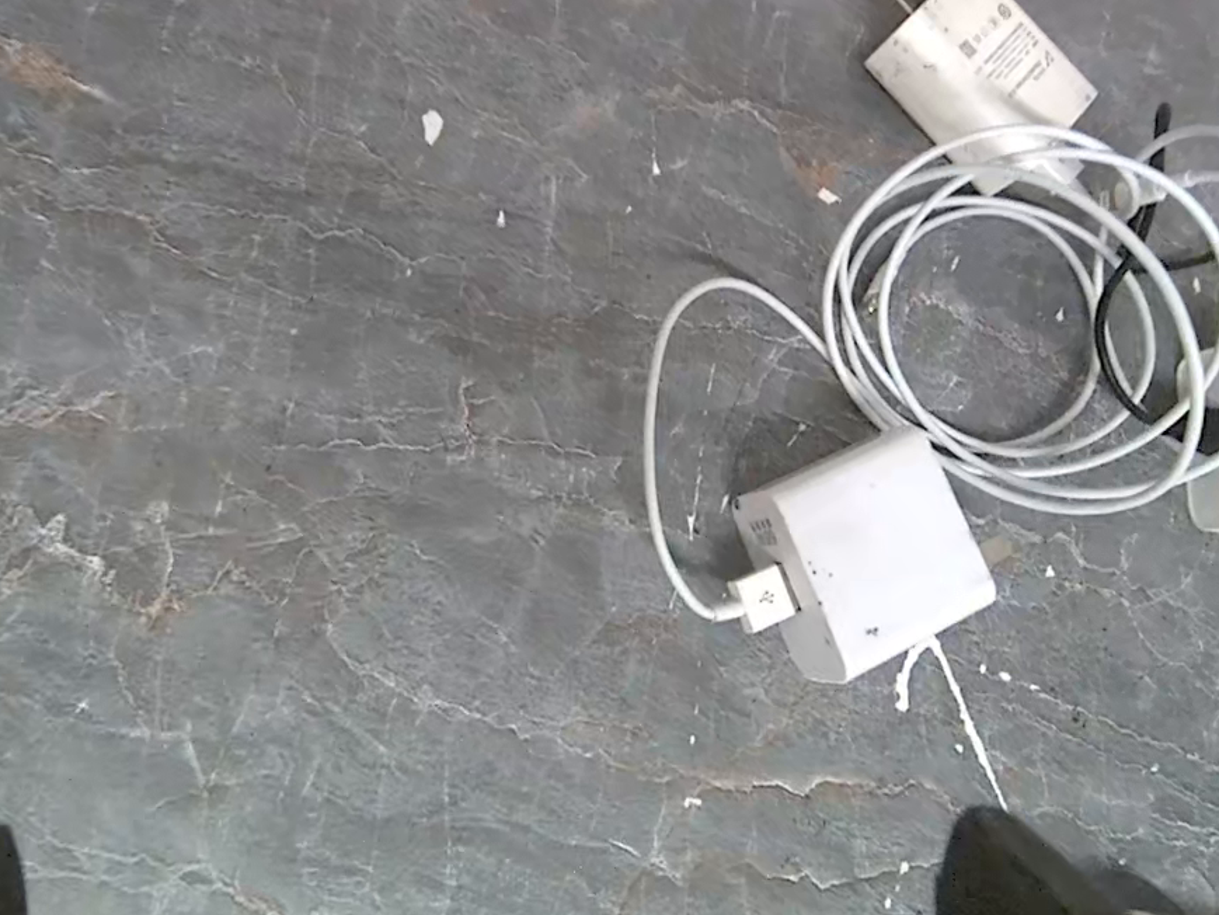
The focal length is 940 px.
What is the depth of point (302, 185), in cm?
27.4
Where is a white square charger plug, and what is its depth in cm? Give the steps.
Location: (860, 550)
Endpoints: (789, 590), (962, 514)
Span in the image = √((962 − 789)² + (590 − 514)²) = 189 px
True span ≈ 5.3 cm
Depth = focal length × true span ÷ span in the image = 940 × 5.3 ÷ 189 = 26.4 cm
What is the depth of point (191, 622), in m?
0.240
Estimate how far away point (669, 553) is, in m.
0.268
